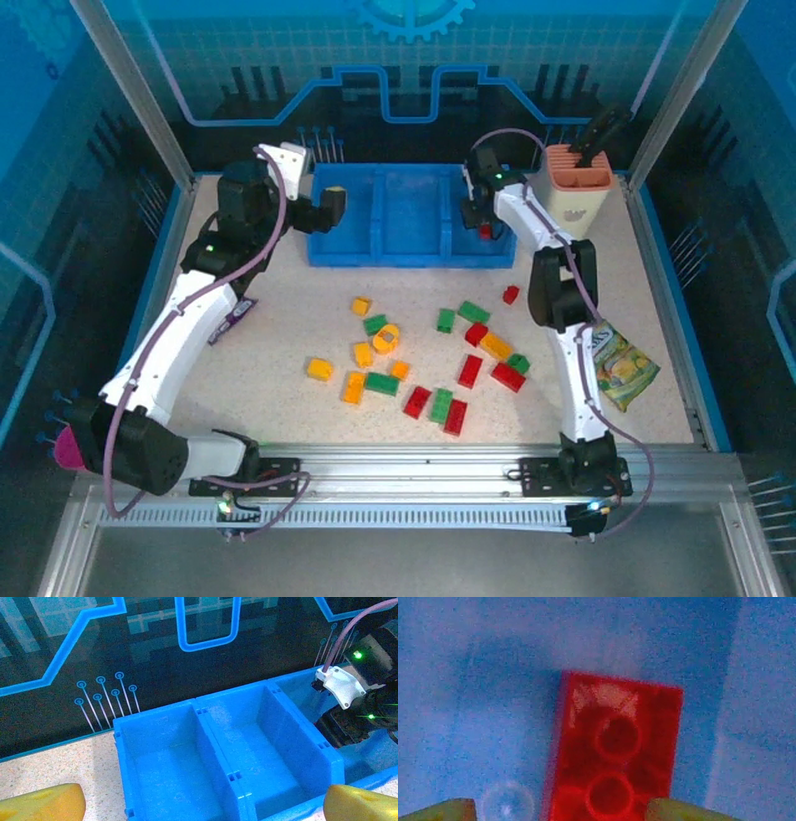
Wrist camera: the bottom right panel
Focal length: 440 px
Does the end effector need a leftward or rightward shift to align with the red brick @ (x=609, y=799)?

right

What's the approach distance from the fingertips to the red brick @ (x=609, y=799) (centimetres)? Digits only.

2.1

